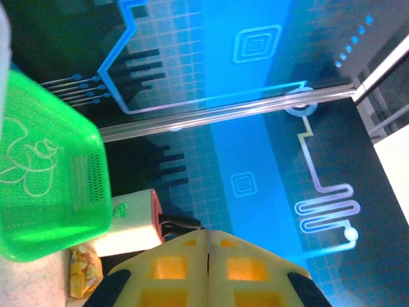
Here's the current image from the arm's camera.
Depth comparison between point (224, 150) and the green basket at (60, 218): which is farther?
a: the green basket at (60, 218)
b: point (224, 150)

b: point (224, 150)

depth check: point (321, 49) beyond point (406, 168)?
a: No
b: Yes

a: No

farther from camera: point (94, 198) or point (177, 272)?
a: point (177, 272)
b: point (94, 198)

b: point (94, 198)

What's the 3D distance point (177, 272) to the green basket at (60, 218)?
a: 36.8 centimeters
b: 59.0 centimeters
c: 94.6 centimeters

b: 59.0 centimeters

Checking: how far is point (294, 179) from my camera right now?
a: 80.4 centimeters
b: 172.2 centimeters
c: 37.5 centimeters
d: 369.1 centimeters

a: 80.4 centimeters

